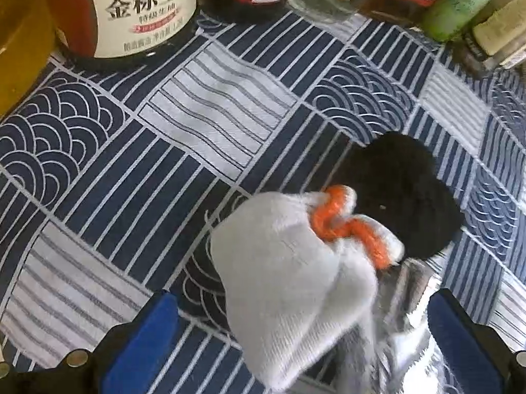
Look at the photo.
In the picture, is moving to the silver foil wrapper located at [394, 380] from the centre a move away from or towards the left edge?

Away from.

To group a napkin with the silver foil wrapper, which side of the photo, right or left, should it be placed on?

Right.

